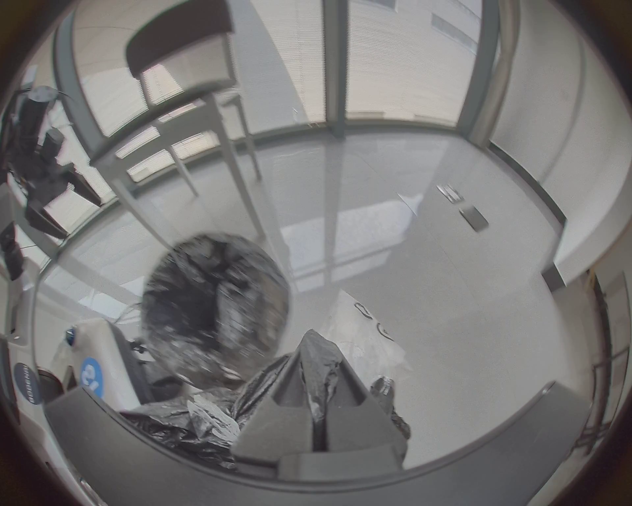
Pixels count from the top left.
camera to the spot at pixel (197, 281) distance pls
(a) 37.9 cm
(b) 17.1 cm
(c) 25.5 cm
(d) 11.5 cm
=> c
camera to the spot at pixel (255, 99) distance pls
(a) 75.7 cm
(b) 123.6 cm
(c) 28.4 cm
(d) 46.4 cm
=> a
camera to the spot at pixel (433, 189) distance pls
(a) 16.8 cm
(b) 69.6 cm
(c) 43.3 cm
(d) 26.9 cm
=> b
